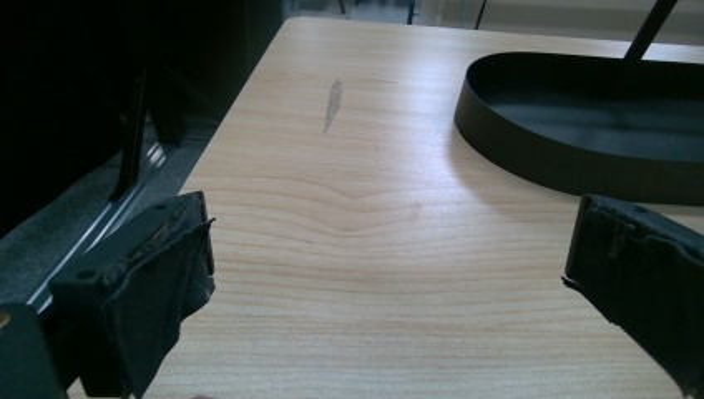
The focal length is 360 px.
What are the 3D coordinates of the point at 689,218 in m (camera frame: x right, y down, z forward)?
(0.182, 0.010, 0.193)

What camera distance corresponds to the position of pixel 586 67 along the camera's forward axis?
0.304m

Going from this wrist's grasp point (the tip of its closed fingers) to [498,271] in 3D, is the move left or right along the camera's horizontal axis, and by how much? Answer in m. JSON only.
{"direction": "right", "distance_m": 0.056}

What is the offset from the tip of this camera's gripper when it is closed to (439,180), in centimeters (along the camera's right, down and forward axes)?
(4.1, -1.3, 10.1)

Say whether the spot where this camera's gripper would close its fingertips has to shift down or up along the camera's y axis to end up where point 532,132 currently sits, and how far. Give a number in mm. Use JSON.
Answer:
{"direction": "up", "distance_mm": 41}

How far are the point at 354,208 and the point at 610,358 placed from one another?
0.123 meters

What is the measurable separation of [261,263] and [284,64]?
0.789 ft

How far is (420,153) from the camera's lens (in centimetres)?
23.4

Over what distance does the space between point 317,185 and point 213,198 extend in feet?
0.183

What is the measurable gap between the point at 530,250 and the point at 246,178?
6.01 inches

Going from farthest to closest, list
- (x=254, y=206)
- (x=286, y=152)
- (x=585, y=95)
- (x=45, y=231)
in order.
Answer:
(x=45, y=231)
(x=585, y=95)
(x=286, y=152)
(x=254, y=206)

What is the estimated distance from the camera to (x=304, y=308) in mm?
142

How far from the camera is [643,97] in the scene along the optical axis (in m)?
0.311

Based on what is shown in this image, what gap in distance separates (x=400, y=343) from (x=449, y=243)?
2.33 inches

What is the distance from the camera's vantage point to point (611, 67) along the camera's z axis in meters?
0.298

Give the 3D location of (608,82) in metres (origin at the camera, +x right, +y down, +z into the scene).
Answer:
(0.220, -0.101, 0.306)

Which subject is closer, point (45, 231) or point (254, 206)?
point (254, 206)

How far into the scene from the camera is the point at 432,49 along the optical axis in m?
0.402

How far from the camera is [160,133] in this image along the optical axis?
1.161 metres

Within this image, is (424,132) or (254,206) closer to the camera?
(254,206)

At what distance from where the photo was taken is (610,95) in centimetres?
30.8

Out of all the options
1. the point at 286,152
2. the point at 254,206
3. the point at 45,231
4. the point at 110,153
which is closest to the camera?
the point at 254,206

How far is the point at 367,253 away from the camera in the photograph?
0.544ft

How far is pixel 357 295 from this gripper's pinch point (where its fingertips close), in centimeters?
5.3

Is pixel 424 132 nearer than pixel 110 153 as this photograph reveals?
Yes

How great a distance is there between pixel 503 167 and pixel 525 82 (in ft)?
0.423

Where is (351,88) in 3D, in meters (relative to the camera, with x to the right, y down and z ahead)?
(-0.001, -0.094, 0.304)
